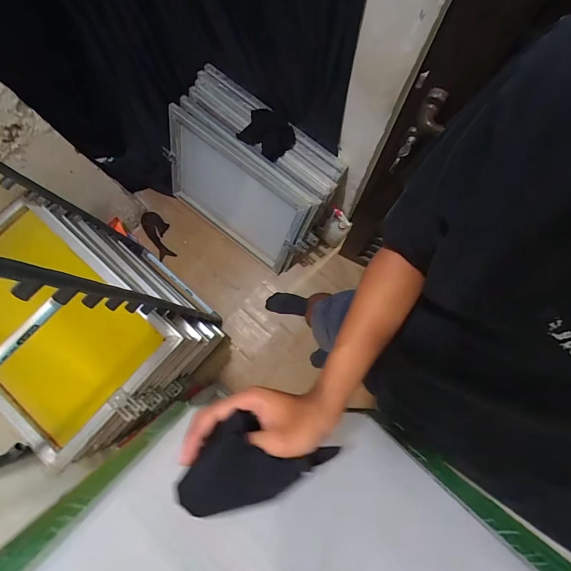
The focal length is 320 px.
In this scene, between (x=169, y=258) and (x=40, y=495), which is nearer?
(x=40, y=495)

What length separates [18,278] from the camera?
1.393ft

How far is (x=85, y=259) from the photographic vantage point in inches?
36.24

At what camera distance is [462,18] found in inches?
24.60

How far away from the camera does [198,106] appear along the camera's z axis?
1158 mm

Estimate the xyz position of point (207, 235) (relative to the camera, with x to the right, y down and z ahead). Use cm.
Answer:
(-38.4, -24.7, 155.5)

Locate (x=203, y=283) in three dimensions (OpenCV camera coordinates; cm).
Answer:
(-39.8, -0.7, 152.7)

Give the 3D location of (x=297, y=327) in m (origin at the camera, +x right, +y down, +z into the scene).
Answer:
(0.057, 0.198, 1.474)

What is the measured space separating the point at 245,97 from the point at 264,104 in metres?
0.079

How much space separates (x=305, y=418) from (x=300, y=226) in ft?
3.195

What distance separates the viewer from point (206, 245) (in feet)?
5.076

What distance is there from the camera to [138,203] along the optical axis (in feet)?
4.727

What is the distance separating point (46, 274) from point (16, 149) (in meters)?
0.703

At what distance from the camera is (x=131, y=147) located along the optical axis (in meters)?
1.419

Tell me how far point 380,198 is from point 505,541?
1.159m

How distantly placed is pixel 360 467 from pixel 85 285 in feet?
3.023

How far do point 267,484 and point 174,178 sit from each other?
1.450 m

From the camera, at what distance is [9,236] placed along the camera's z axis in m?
0.939

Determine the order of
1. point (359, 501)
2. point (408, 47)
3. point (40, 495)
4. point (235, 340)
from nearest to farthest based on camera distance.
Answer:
1. point (408, 47)
2. point (40, 495)
3. point (359, 501)
4. point (235, 340)

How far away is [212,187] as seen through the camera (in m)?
1.462

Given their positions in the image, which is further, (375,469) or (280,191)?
(280,191)

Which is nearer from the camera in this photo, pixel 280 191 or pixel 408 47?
pixel 408 47

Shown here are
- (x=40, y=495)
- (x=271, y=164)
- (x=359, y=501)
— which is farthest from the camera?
(x=271, y=164)
